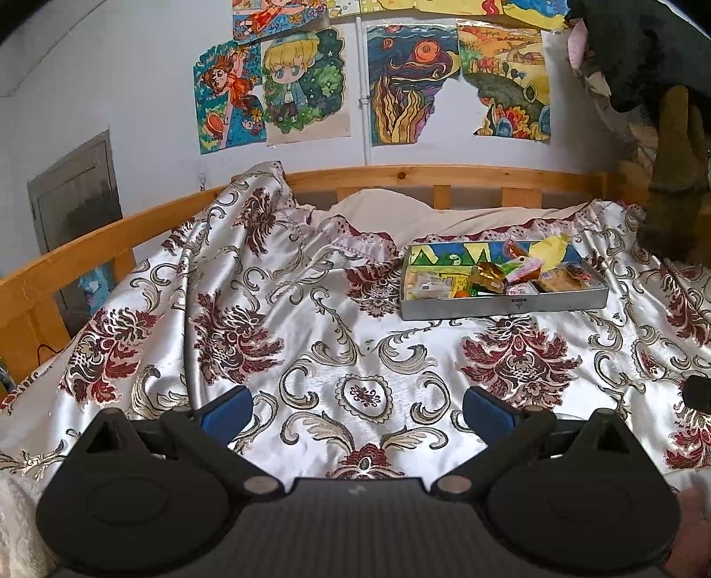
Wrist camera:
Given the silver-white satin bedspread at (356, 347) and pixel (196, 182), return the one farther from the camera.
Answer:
In this photo, of the silver-white satin bedspread at (356, 347) and pixel (196, 182), the more distant one is pixel (196, 182).
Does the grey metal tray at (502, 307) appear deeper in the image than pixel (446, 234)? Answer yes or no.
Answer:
no
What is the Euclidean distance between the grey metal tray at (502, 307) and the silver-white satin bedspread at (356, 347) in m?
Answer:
The vector from the grey metal tray at (502, 307) to the silver-white satin bedspread at (356, 347) has a length of 0.228 meters.
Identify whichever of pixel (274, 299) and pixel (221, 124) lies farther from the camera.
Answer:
Of pixel (274, 299) and pixel (221, 124), the more remote from the camera is pixel (221, 124).
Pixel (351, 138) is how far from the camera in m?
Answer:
From where the picture was taken, pixel (351, 138) is about 0.843 meters away.
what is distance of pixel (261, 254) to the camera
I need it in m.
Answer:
From where the picture was taken, pixel (261, 254) is about 0.626 meters away.
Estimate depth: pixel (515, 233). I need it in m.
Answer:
The picture puts pixel (515, 233) at a depth of 0.690 meters.
